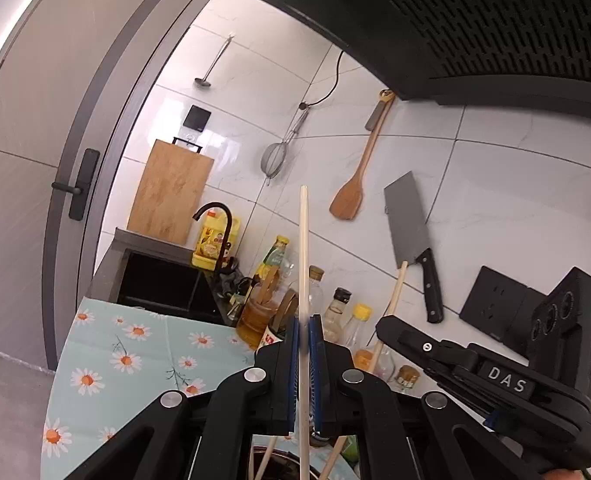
What's the camera depth reading for the cutting board located at [168, 191] in inches?
=> About 36.6 in.
How far is the daisy-print cloth located at [131, 358] located from the dark round utensil holder located at [280, 464] in inches?
=> About 14.3 in.
I'm wondering how far the cutting board located at [168, 191] is from the faucet located at [228, 227]. Use inches.
=> About 11.0 in.
What's the depth of the cleaver located at [409, 221] in this frame in inches?
=> About 18.2 in.
Tell me which of the faucet located at [228, 227] and the dark round utensil holder located at [280, 464] is more distant from the lens.
=> The faucet.
